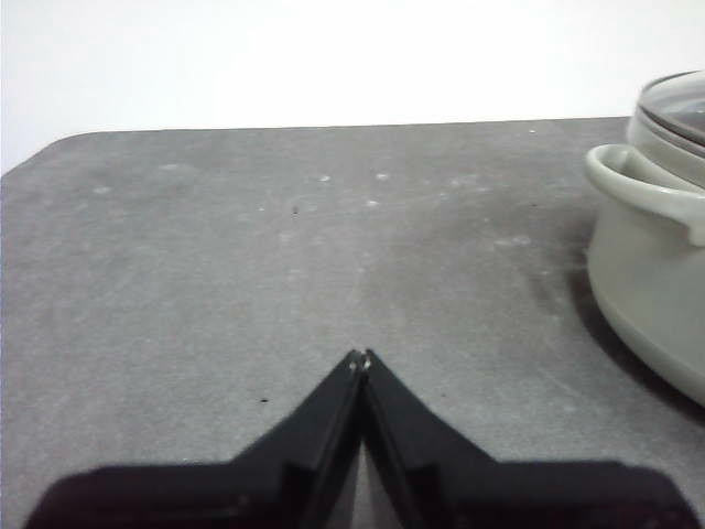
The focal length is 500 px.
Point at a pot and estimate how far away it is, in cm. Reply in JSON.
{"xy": [649, 276], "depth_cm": 26.0}
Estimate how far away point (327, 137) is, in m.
0.691
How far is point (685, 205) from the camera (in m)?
0.218
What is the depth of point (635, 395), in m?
0.286
